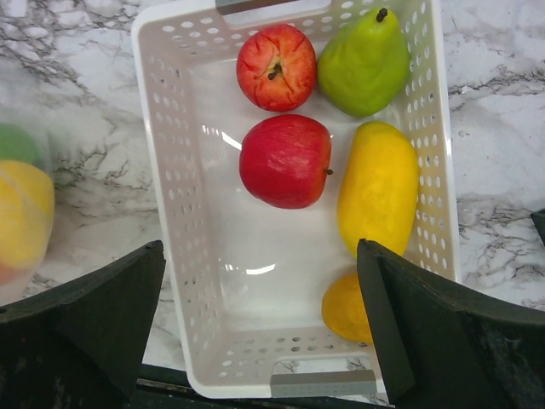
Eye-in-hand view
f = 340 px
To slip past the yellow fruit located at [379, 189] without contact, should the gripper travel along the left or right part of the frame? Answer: left
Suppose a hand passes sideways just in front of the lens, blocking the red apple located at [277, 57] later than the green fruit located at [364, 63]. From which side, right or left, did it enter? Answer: right
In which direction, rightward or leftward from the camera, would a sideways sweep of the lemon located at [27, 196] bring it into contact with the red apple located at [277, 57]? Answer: rightward
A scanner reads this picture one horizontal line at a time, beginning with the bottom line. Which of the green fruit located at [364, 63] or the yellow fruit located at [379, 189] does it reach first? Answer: the yellow fruit
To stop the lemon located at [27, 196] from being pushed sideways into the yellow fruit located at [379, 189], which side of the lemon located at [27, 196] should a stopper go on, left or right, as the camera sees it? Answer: right
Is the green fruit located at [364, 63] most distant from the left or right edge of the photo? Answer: left
